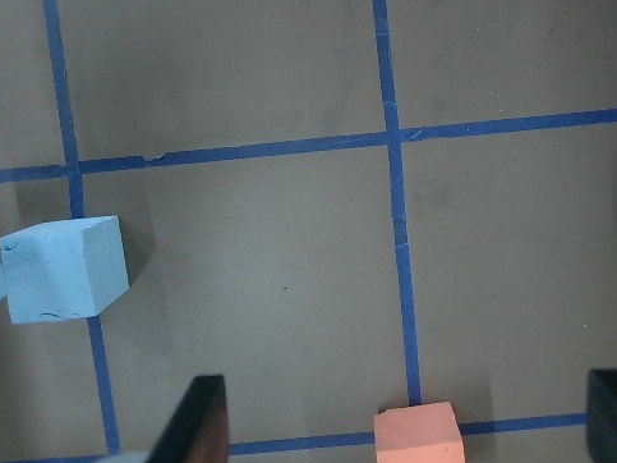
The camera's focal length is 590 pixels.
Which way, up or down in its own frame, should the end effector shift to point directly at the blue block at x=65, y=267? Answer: Down.
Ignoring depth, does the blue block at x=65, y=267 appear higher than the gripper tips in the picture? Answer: Yes.
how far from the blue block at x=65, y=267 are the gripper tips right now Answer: Roughly 313 mm.
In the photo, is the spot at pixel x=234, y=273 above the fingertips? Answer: Yes.
